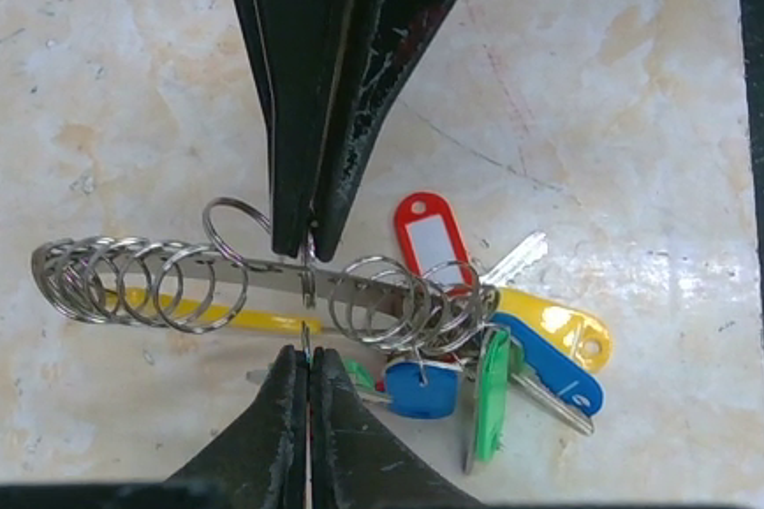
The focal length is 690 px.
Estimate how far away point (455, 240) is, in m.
0.26
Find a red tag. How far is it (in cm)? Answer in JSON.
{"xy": [426, 226], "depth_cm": 26.2}
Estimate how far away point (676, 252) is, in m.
0.24
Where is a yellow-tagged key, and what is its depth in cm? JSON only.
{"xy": [578, 335], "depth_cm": 23.8}
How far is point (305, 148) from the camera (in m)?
0.13
